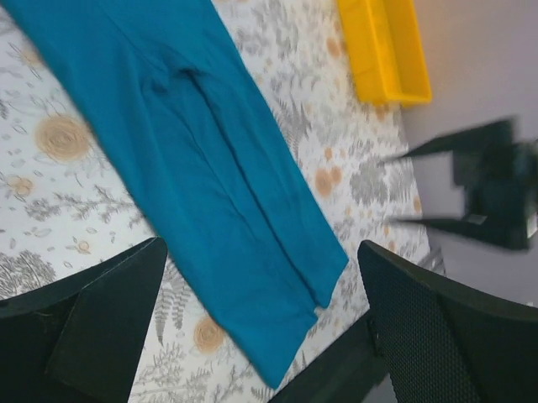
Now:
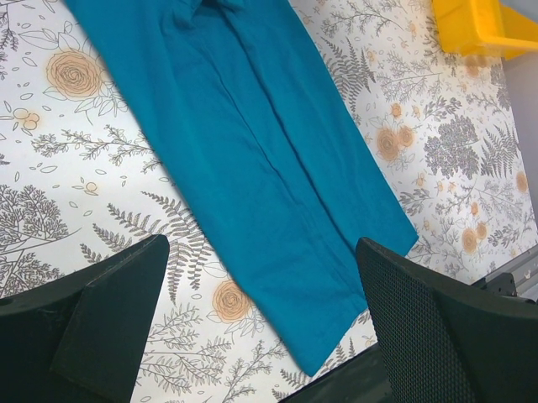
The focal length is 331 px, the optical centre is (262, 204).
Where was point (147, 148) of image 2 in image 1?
[132, 203]
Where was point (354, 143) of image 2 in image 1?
[299, 185]
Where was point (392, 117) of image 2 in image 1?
[326, 159]
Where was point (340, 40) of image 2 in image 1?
[285, 95]
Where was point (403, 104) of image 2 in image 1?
[333, 148]
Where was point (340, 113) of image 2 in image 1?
[287, 160]
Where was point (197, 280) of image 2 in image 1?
[180, 320]
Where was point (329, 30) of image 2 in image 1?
[276, 87]
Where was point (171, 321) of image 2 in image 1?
[160, 360]
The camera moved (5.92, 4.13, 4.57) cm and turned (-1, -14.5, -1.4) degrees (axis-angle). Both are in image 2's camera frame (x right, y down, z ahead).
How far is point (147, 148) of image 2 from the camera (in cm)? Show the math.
In image 1: (132, 203)
Lens distortion: small
With the camera's turn undone = (132, 203) rotated by (1, 14.5, 1.4) degrees = (222, 195)
Disparity in x = 222 − 147 = 75 px
Pixels from centre = 222 − 262 = -40 px
Depth = (focal length × move right − pixels from centre × move ahead) ÷ disparity = (331 × 5.92 − (-40) × 4.57) ÷ 75 = (1959.52 − (-182.8)) ÷ 75 = 2142.32 ÷ 75 = 28.6 cm
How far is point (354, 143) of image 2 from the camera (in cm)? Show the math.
In image 1: (299, 185)
Lens distortion: small
With the camera's turn undone = (299, 185) rotated by (1, 14.5, 1.4) degrees = (389, 180)
Disparity in y = 180 − 143 = 37 px
Pixels from centre = 180 − 204 = -24 px
Depth = (focal length × move down − pixels from centre × move ahead) ÷ disparity = (331 × 4.13 − (-24) × 4.57) ÷ 37 = (1367.03 − (-109.68)) ÷ 37 = 1476.71 ÷ 37 = 39.9 cm
